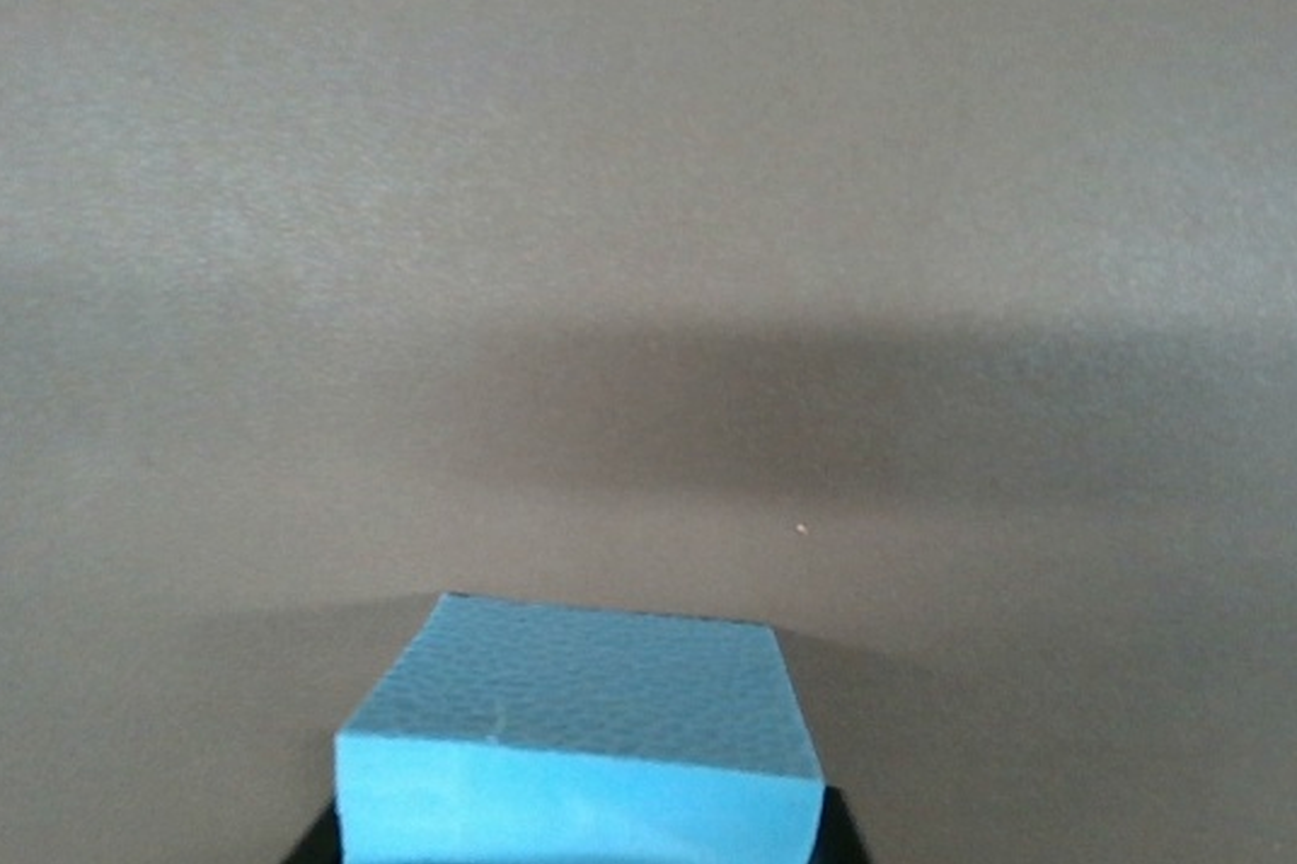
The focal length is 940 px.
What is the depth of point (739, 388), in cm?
16.0
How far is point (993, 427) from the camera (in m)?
0.162
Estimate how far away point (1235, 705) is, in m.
0.173
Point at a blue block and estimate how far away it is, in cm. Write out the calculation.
Location: (581, 787)
Endpoints: (344, 836), (814, 836)
Span in pixels = 814 - 344 = 470 px
Real span ~ 5.7 cm
Depth = focal length * real span / span in pixels = 940 * 5.7 / 470 = 11.4 cm
